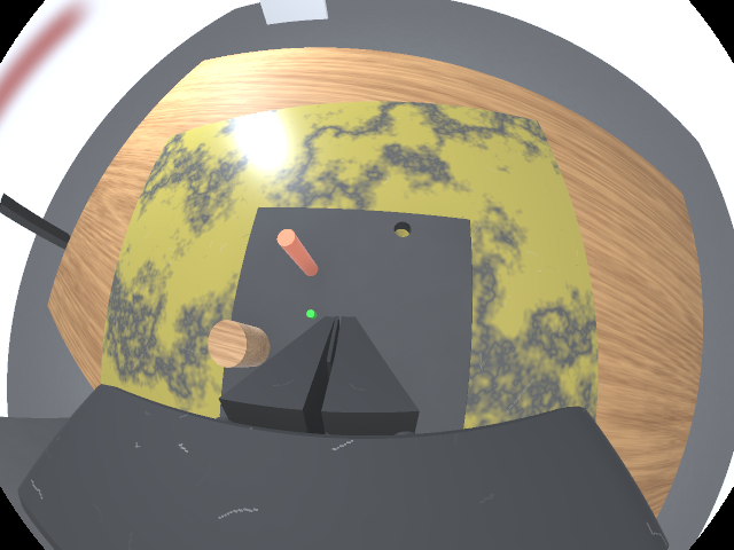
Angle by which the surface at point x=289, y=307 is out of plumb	90°
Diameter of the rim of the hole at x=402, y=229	14 mm
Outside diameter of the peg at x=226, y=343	31 mm
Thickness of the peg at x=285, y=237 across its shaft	11 mm
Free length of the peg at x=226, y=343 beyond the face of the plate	37 mm
